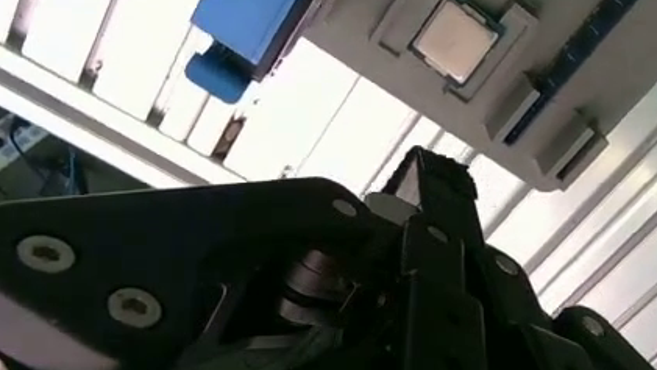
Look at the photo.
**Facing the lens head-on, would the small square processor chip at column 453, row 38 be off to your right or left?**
left

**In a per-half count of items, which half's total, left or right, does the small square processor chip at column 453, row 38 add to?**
right

